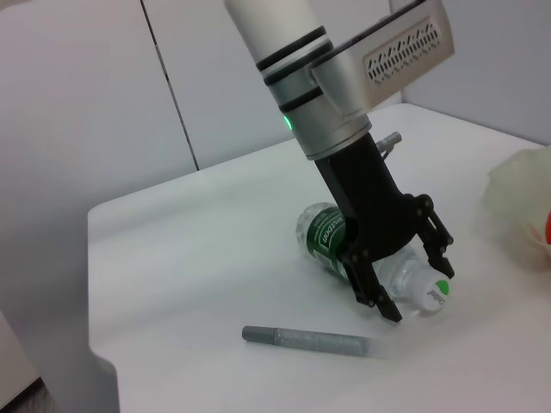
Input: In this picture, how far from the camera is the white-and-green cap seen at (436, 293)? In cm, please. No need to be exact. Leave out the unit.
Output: 43
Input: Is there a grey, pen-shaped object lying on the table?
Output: Yes, a grey, pen-shaped object is lying on the table.
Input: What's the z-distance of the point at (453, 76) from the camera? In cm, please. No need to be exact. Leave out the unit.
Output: 81
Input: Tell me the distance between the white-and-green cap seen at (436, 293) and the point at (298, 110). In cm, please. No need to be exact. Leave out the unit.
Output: 19
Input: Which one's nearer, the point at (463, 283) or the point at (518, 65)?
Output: point at (463, 283)
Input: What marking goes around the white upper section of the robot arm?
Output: Black bands
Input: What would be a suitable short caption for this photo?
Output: Robot arm gripping a bottle
